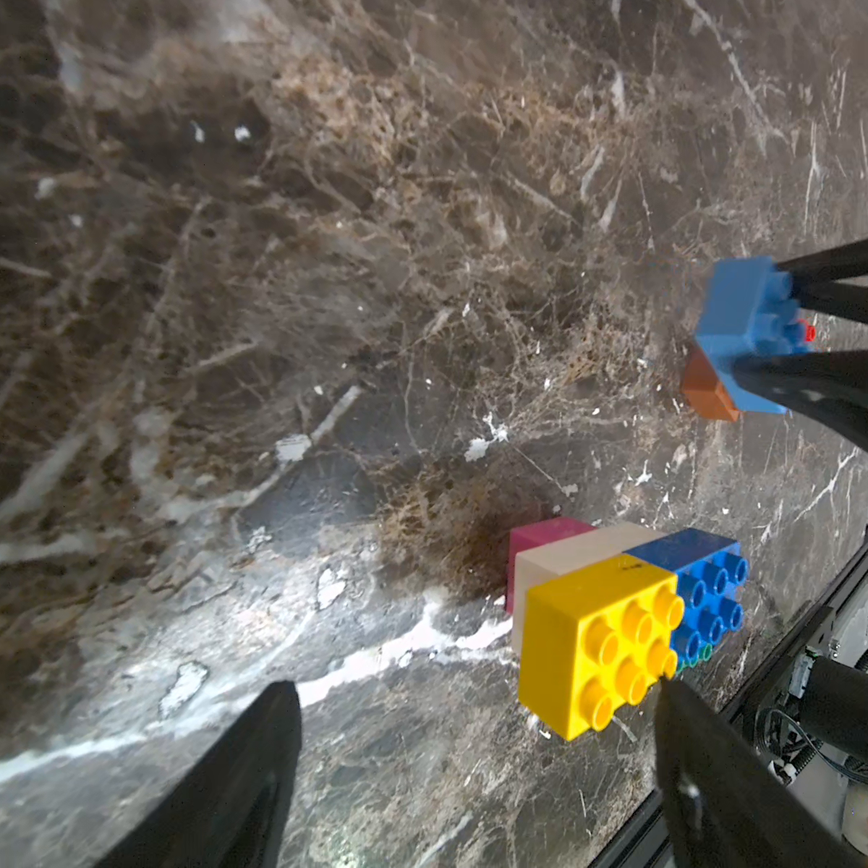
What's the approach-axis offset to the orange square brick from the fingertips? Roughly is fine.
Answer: 17 cm
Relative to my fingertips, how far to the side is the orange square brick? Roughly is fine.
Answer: 12 cm right
